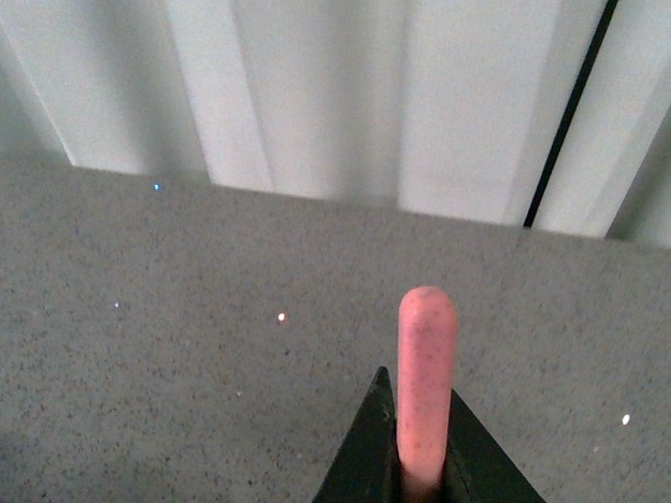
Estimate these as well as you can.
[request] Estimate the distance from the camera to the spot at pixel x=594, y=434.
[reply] I'd say 11.8 inches.
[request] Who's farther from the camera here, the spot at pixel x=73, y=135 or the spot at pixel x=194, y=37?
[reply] The spot at pixel x=73, y=135 is farther.
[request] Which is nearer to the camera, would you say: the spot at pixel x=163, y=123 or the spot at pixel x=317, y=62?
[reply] The spot at pixel x=317, y=62, it seems.
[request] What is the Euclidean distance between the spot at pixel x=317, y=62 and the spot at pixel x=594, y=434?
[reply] Best guess: 12.9 inches.
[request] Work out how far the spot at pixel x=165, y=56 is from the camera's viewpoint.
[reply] Roughly 17.6 inches.
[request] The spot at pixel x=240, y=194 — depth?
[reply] Depth: 19.0 inches.
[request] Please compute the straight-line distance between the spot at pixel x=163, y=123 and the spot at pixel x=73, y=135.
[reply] Approximately 3.5 inches.
